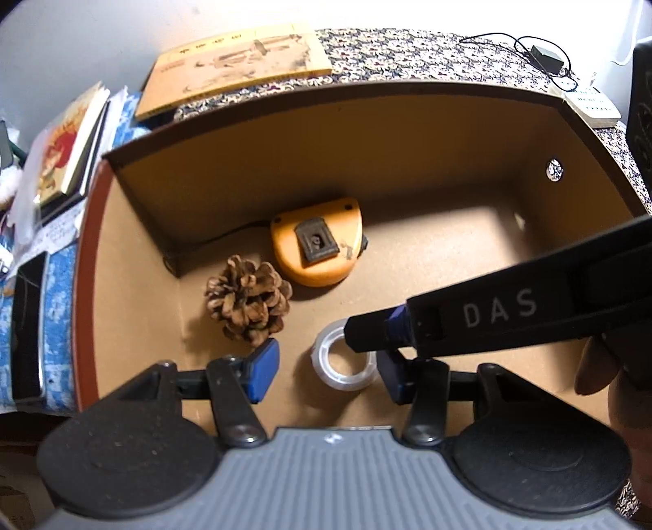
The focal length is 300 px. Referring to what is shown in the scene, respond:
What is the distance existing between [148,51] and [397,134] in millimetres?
453

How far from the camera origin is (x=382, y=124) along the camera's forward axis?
0.161 metres

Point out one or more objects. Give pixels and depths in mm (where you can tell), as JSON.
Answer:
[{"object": "power strip", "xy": [587, 102]}, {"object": "phone", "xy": [29, 326]}, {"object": "tan booklet", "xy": [236, 69], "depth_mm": 301}, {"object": "clear tape roll", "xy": [346, 380]}, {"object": "brown cardboard box", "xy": [326, 155], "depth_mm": 174}, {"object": "orange tape measure", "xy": [318, 248], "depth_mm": 188}]

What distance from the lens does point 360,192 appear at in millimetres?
216

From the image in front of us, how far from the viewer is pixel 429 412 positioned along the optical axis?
0.222ft

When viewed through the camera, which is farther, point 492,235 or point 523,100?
point 492,235

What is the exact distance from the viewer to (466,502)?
40 millimetres

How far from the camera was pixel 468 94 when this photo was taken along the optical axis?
0.151 m

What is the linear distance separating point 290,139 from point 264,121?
20 millimetres

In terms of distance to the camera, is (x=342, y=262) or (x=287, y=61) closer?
(x=342, y=262)

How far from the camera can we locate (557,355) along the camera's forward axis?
18.4 centimetres

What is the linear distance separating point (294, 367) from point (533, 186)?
251 millimetres

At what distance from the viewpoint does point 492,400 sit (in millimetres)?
70

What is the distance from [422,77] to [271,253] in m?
0.302

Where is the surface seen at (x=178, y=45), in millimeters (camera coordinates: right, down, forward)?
(-249, -357, 333)

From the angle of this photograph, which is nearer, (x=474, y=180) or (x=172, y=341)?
(x=172, y=341)

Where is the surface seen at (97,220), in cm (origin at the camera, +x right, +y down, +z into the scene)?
(-11.0, -2.3, 10.7)

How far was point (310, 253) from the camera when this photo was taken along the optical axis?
0.613 feet
